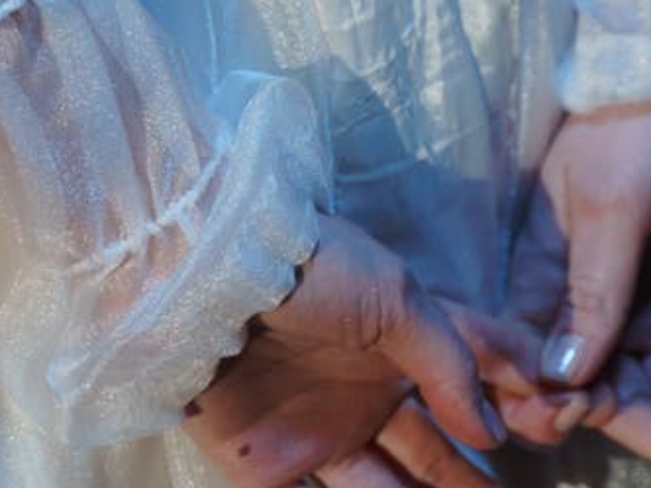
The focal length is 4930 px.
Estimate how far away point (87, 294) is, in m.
1.676
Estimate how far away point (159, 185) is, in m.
1.676
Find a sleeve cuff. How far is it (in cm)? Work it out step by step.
Position in the image: (169, 281)
Opposite edges: (38, 422), (318, 124)
Apparent size = √((318 − 38)² + (422 − 124)²) = 409 px
Physical size ≈ 13.9 cm
Depth = focal length × physical size ÷ apparent size = 4930 × 13.9 ÷ 409 = 167.5 cm
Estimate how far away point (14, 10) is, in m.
1.647
